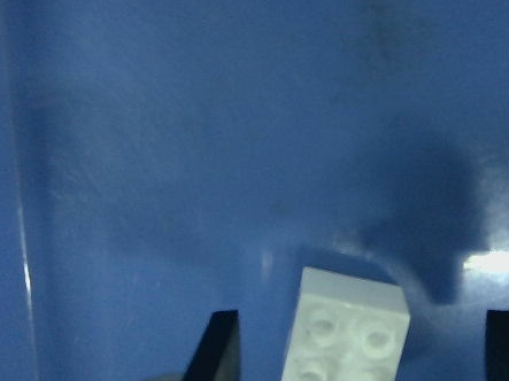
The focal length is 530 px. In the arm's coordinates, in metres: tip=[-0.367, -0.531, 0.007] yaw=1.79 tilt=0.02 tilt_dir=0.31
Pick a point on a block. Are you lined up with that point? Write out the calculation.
Block: pixel (351, 321)
Going straight down, the gripper lands at: (366, 328)
Error right in the image ≈ -0.005 m
Error up in the image ≈ 0.003 m
Image right, in the arm's axes = (cos(yaw), sin(yaw)) = (cos(1.79), sin(1.79)) = (-0.217, 0.976)
Image up, in the arm's axes = (-sin(yaw), cos(yaw)) = (-0.976, -0.217)
Move = error right × image right + error up × image up = -0.005 × (-0.217, 0.976) + 0.003 × (-0.976, -0.217) = (-0.002, -0.006) m
New position = tip + move = (-0.367, -0.531) + (-0.002, -0.006) = (-0.369, -0.537) m
Length of the move = √((-0.002)² + (-0.006)²) = 0.006 m
Lined up (within 0.02 m)? 0.006 < 0.02, so yes
